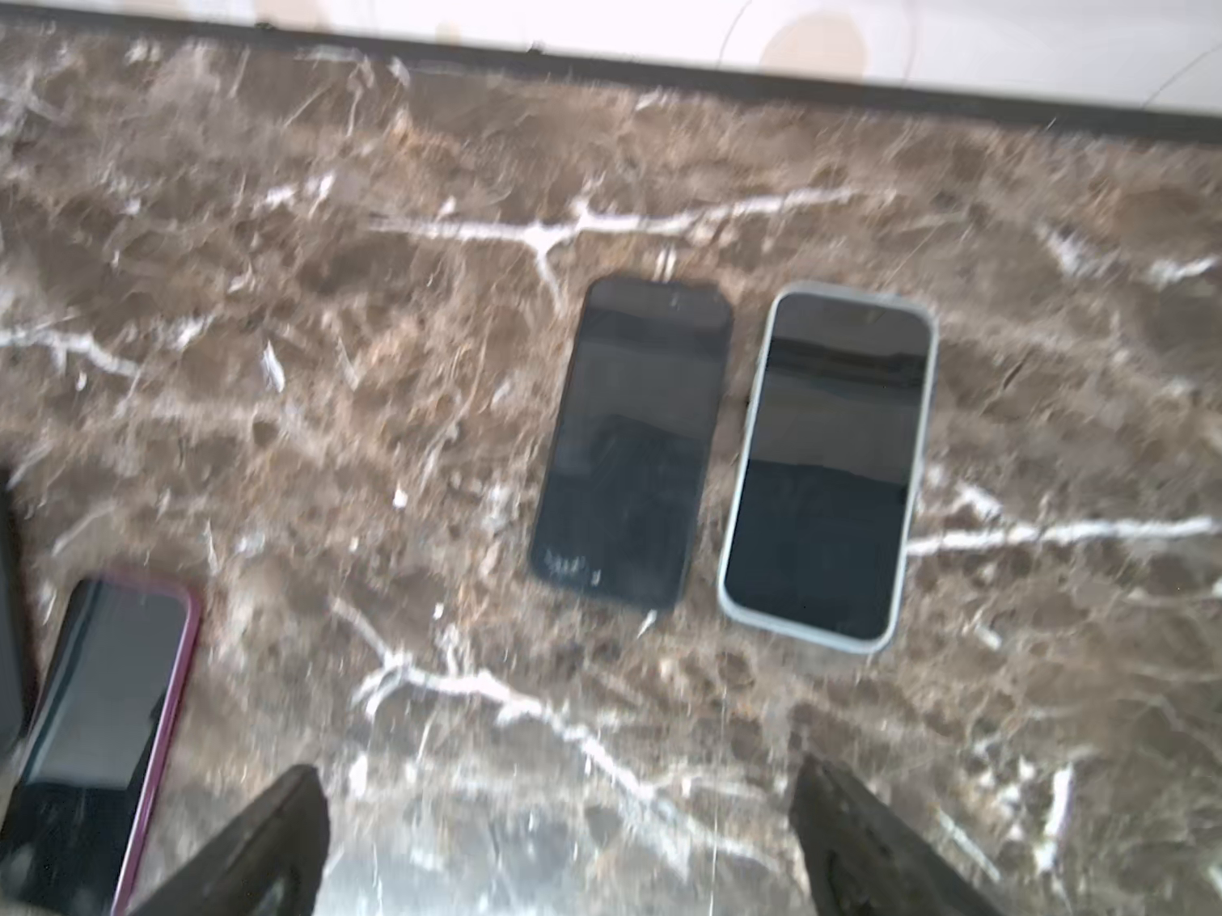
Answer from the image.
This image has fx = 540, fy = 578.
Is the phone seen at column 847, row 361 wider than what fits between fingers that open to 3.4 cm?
Yes
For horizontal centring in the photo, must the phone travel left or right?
Left
